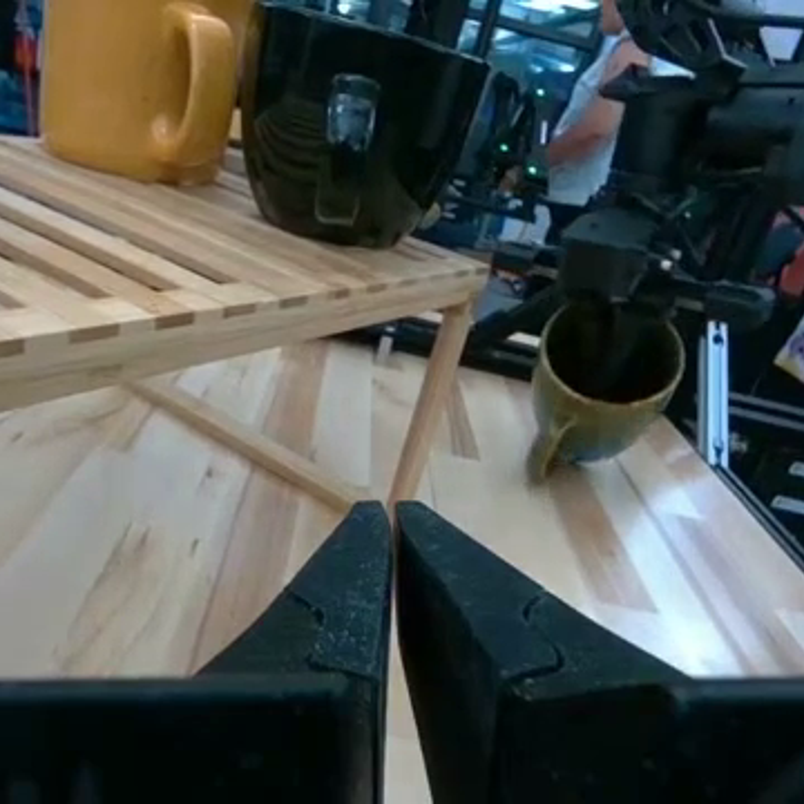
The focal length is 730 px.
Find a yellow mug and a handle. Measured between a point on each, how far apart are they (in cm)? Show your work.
Yellow mug: pixel (141, 54), depth ≈ 34.0 cm
Handle: pixel (353, 97), depth ≈ 28.9 cm
Offset in the image plane ≈ 10.7 cm
Depth offset = 34.0 - 28.9 = 5.1 cm
Straight-line distance = sqrt(offset in the image plane^2 + depth offset^2) = sqrt(10.7^2 + 5.1^2) = 11.9 cm
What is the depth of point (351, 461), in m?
0.519
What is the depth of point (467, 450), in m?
0.604
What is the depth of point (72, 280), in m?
0.213
